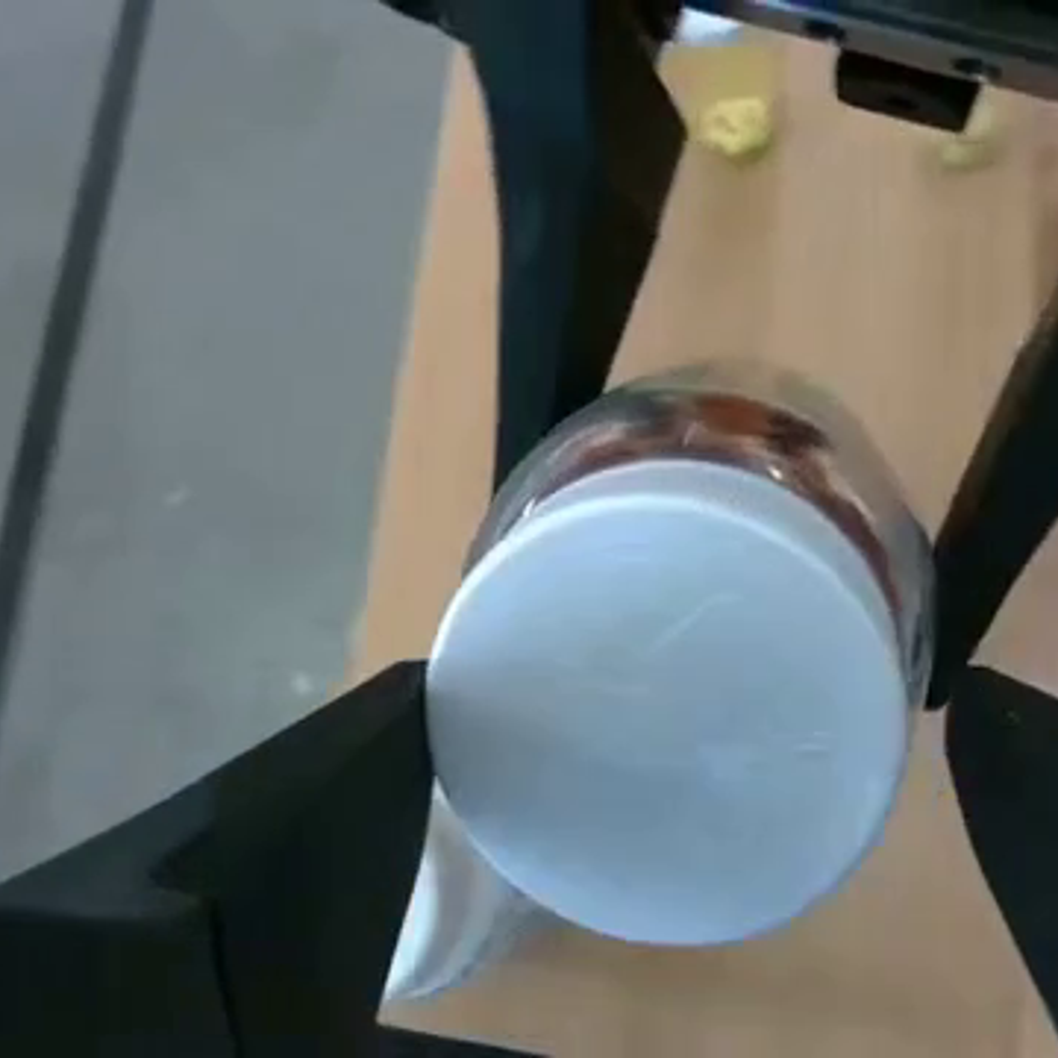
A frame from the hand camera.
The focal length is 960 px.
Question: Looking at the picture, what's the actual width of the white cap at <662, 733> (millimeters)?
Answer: I'd estimate 47 mm.

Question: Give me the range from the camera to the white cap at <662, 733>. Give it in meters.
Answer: The white cap at <662, 733> sits about 0.093 m away.

